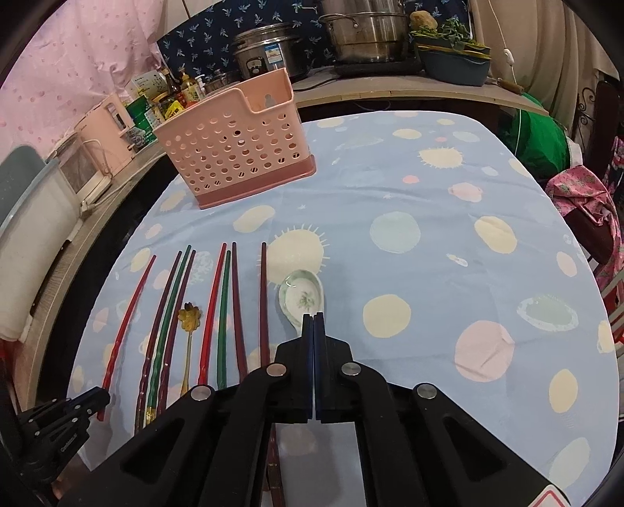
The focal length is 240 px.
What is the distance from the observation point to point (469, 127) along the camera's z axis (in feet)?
1.058

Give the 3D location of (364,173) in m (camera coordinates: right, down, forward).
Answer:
(0.062, -0.109, 0.279)

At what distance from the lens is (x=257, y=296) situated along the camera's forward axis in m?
0.209

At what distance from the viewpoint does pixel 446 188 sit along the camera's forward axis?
0.752 feet

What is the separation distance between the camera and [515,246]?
167mm

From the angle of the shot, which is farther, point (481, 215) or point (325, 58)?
point (325, 58)

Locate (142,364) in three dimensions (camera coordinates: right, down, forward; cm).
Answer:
(-18.0, 10.8, 19.1)

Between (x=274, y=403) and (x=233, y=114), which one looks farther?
(x=233, y=114)

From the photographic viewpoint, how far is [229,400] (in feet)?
0.213

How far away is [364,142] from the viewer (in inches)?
13.16

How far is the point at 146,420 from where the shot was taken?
0.149 meters

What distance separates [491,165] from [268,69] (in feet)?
2.497

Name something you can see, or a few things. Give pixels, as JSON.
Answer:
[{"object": "white ceramic spoon", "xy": [302, 295]}]

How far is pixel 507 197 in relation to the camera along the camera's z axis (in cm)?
20.2

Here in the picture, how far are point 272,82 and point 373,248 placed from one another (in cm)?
25.3

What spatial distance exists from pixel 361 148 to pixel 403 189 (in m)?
0.119

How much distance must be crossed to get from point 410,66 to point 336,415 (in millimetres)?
828
